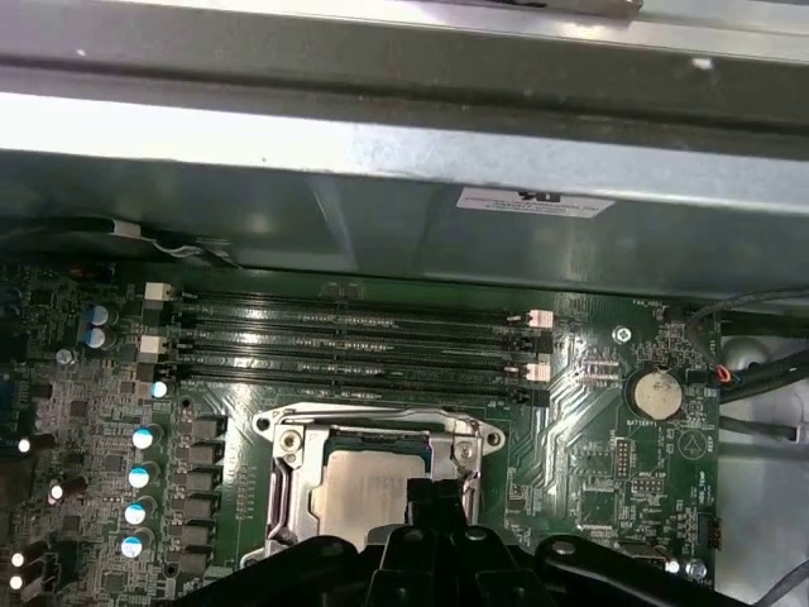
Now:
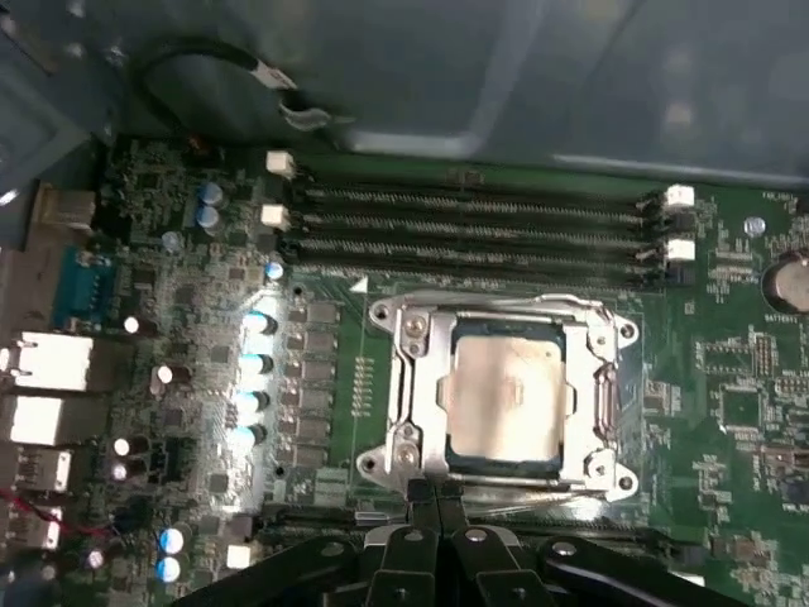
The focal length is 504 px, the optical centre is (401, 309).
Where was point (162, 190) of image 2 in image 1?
[55, 305]
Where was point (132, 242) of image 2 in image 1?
[28, 357]
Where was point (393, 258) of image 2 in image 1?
[275, 371]
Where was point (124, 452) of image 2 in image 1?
[19, 563]
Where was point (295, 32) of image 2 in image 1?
[137, 211]
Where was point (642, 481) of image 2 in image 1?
hidden
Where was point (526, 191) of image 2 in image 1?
[402, 304]
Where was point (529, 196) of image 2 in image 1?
[405, 309]
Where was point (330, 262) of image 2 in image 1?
[216, 375]
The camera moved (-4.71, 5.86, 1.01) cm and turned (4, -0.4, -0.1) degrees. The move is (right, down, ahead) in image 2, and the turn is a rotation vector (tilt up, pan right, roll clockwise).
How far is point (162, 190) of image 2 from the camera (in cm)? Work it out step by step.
Match in image 1: (55, 305)
Lens distortion: small
With the camera's turn undone = (55, 305) rotated by (-4, 0.4, 0.1) degrees = (60, 340)
Shift in y = 340 - 190 = 150 px
Pixels from centre = 340 - 309 = 31 px
Depth = (focal length * move down - pixels from centre * move ahead) / shift = (504 * 5.86 - 31 * 1.01) / 150 = (2953.44 - 31.31) / 150 = 2922.13 / 150 = 19.5 cm
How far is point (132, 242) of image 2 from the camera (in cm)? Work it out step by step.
Match in image 1: (28, 357)
Lens distortion: small
With the camera's turn undone = (28, 357) rotated by (-4, 0.4, 0.1) degrees = (30, 392)
Shift in y = 392 - 242 = 150 px
Pixels from centre = 392 - 309 = 83 px
Depth = (focal length * move down - pixels from centre * move ahead) / shift = (504 * 5.86 - 83 * 1.01) / 150 = (2953.44 - 83.83) / 150 = 2869.61 / 150 = 19.1 cm
